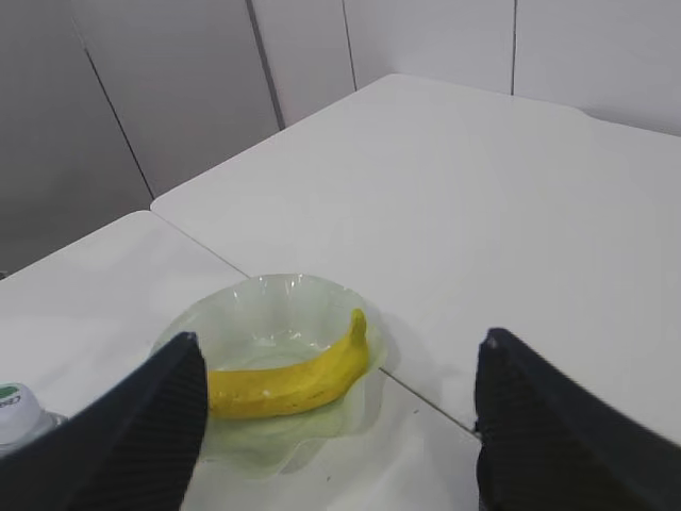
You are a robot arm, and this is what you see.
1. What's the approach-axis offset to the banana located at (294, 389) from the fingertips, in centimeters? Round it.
26 cm along the approach axis.
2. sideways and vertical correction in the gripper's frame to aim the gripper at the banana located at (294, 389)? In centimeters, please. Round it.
You'd move 3 cm left and 24 cm down.
